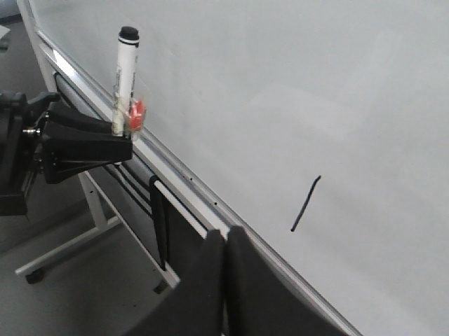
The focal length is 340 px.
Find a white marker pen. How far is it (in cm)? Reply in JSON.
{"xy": [128, 36], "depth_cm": 25.6}
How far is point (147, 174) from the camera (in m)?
0.558
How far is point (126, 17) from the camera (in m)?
0.372
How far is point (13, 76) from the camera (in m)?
0.871
